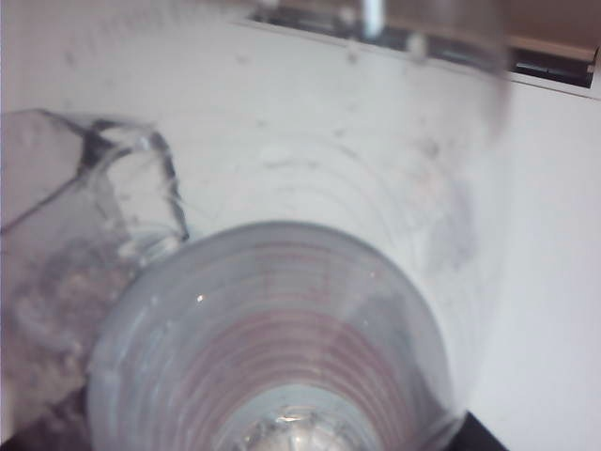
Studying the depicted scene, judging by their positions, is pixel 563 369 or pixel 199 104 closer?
pixel 563 369

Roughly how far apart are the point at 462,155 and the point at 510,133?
43 mm

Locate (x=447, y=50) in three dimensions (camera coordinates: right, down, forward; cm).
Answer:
(14.6, -17.9, 44.3)

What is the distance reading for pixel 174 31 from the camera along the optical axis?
19.60 inches

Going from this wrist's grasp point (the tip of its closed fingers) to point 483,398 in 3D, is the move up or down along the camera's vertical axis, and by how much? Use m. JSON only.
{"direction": "down", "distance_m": 0.043}

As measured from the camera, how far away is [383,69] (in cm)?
42.8

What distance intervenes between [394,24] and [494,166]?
255mm

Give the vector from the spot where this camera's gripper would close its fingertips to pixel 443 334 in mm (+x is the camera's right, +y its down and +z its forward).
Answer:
(82, 21, 130)

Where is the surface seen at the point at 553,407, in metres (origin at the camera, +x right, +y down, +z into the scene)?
(0.112, 0.083, 0.193)

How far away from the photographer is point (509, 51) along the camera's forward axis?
0.436 metres

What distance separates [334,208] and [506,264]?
0.382 feet

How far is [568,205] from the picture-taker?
0.280 m

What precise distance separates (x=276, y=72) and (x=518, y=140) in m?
0.231

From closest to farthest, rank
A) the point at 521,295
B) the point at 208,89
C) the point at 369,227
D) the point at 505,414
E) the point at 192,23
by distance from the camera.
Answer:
1. the point at 505,414
2. the point at 521,295
3. the point at 369,227
4. the point at 208,89
5. the point at 192,23

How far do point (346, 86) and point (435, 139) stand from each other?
108 millimetres

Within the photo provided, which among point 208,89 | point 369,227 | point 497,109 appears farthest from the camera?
point 208,89

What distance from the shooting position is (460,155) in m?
0.332

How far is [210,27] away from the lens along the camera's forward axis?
501 millimetres

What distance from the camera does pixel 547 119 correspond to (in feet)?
1.141

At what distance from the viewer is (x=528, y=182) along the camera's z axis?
29.6 centimetres

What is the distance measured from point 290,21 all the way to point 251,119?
7.90 inches

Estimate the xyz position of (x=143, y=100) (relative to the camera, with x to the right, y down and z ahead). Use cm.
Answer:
(-14.9, -11.4, 39.4)

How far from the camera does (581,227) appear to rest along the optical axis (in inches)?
10.47

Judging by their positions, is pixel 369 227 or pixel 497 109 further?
pixel 497 109

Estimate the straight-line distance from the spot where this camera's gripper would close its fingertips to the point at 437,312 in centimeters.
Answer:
16.3

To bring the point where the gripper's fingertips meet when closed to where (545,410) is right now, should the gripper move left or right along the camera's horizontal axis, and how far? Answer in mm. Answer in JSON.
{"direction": "right", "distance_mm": 116}

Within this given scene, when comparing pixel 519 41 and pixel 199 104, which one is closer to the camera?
pixel 199 104
